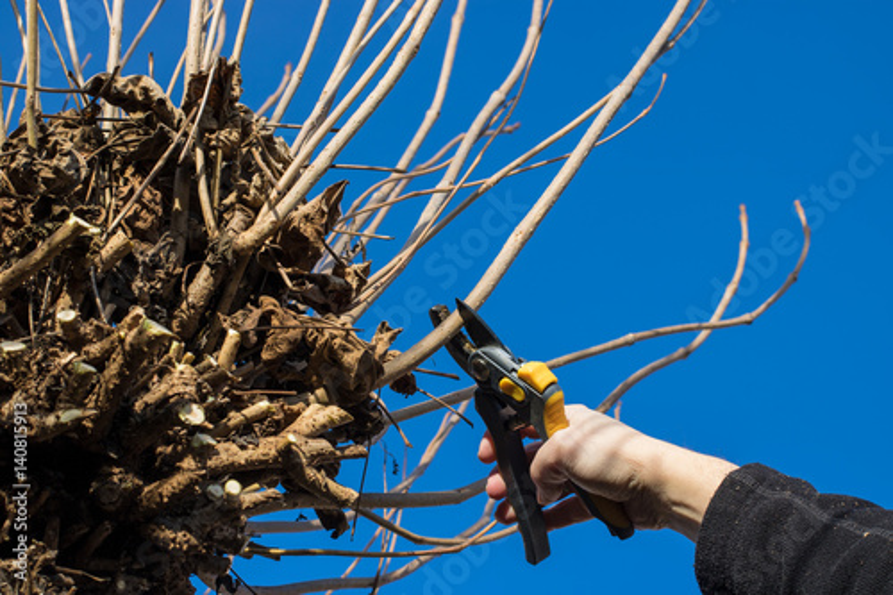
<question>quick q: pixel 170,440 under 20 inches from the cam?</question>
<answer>no</answer>
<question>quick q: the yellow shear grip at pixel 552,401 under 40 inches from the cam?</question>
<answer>yes</answer>
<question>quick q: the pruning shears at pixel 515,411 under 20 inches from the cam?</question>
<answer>no</answer>
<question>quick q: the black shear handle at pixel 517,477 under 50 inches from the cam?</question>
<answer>yes</answer>
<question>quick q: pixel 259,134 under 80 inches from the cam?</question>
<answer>yes</answer>
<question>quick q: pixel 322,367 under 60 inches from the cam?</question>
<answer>yes</answer>
